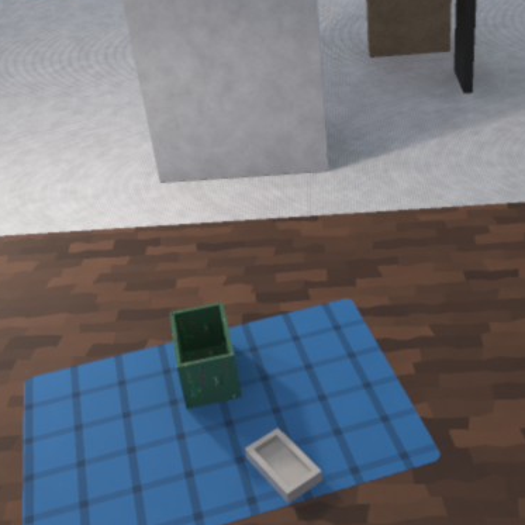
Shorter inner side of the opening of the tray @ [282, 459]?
~3.0 cm
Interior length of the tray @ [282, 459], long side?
~6.3 cm
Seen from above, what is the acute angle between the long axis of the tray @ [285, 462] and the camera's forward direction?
~30 deg
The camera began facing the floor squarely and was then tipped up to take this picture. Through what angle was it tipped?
~55 deg
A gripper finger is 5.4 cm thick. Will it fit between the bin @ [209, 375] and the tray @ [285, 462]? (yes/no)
Yes
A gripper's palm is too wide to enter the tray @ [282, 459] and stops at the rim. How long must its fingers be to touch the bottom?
~0.8 cm
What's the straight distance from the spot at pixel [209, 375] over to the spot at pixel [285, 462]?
~13.4 cm
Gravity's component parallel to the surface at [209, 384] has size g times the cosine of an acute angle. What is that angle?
~0 deg
